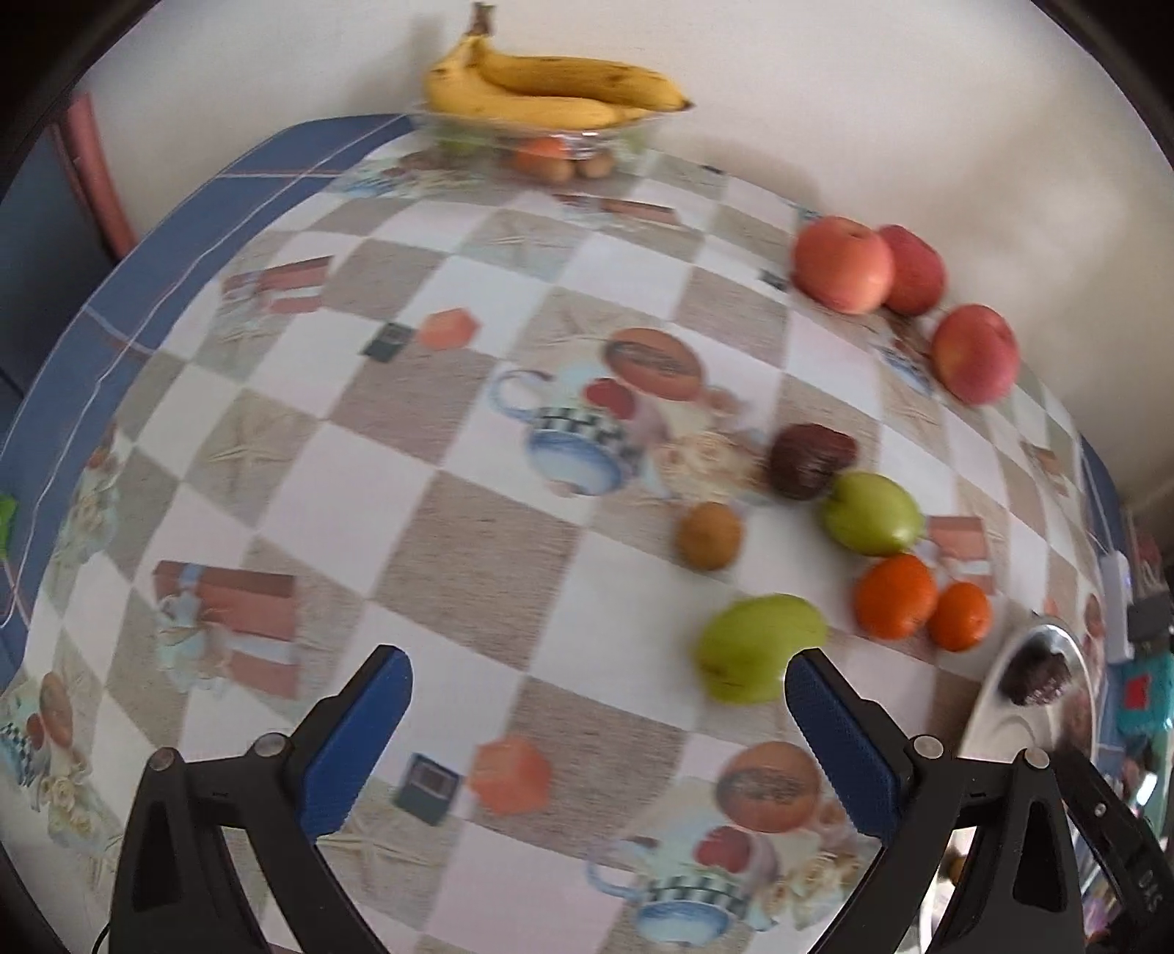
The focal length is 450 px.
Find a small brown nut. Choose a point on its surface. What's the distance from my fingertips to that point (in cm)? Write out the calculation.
Where the fingertips would meet: pixel (593, 633), depth ~ 13.1 cm
Small brown nut: pixel (706, 534), depth ~ 16.9 cm
Forward = object depth - fingertip depth = 16.9 - 13.1 = 3.8 cm
Right of the fingertips ~ 4.3 cm
Down from the fingertips ~ -2.8 cm
Distance = sqrt(forward**2 + right**2 + down**2) = sqrt(3.8**2 + 4.3**2 + (-2.8)**2) = 6.4 cm
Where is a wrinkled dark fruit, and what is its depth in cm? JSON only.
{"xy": [808, 455], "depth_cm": 17.6}
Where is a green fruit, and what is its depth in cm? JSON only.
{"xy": [748, 643], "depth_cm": 14.0}
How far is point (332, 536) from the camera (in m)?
0.164
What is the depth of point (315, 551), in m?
0.161
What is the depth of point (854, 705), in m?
0.076
